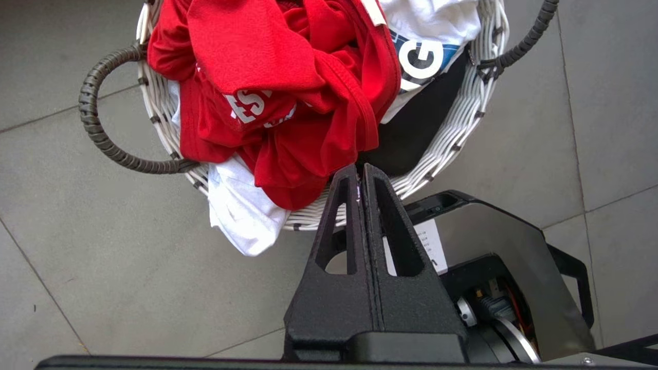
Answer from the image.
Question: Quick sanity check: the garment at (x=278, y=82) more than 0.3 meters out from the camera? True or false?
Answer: false

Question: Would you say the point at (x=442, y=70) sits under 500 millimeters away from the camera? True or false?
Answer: true

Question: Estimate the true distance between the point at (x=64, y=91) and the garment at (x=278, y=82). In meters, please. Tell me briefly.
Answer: Taking depth into account, the point at (x=64, y=91) and the garment at (x=278, y=82) are 0.596 meters apart.

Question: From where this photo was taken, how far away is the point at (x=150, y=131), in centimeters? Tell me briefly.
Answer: The camera is separated from the point at (x=150, y=131) by 63.9 centimeters.

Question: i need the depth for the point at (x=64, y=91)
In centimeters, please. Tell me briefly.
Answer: The distance from the camera to the point at (x=64, y=91) is 60.0 centimeters.

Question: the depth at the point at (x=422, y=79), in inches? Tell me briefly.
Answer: The estimated depth of the point at (x=422, y=79) from the camera is 13.5 inches.

